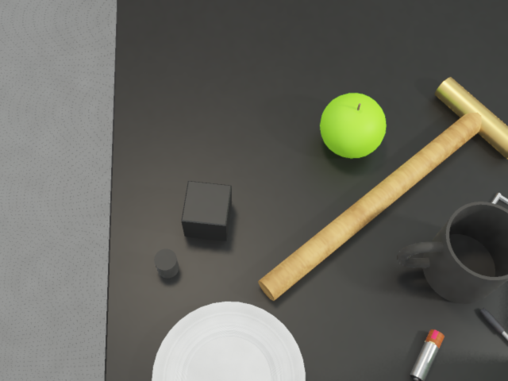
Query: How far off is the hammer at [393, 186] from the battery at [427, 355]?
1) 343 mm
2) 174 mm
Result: 2
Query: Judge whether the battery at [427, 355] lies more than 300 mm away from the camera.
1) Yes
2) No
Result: 1
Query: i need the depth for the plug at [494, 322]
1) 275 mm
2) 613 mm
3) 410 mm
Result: 2
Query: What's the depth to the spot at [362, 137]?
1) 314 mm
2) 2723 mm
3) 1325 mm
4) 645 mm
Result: 4
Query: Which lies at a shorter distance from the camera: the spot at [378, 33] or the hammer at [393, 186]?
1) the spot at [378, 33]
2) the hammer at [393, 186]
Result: 2
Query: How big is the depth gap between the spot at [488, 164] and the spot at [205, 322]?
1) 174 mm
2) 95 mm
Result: 2
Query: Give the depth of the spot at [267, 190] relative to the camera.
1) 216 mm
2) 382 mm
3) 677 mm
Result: 3
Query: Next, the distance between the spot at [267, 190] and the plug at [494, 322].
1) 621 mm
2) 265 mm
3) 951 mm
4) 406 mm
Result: 2
